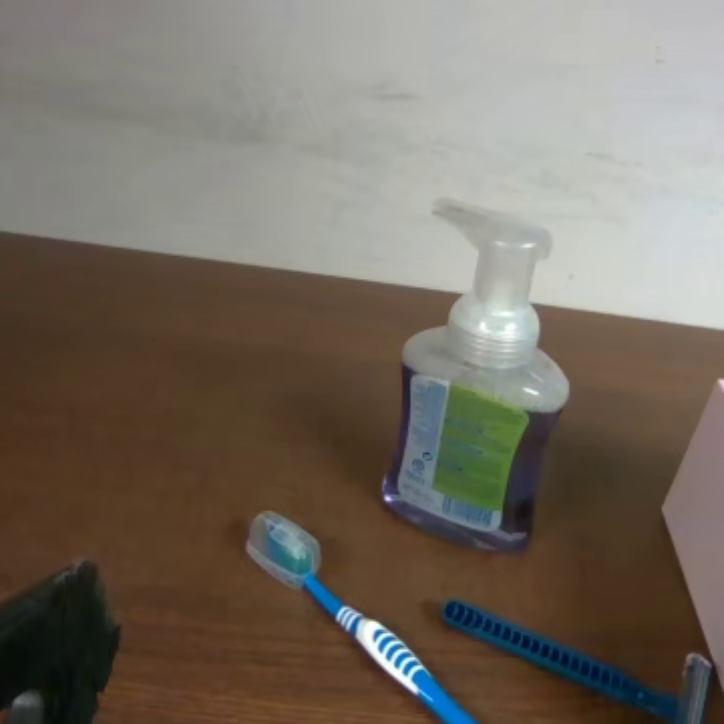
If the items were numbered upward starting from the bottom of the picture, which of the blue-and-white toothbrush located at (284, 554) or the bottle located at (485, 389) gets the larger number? the bottle
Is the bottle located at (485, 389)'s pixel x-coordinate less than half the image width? no
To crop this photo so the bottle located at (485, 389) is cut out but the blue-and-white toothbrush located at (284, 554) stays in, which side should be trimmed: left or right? right
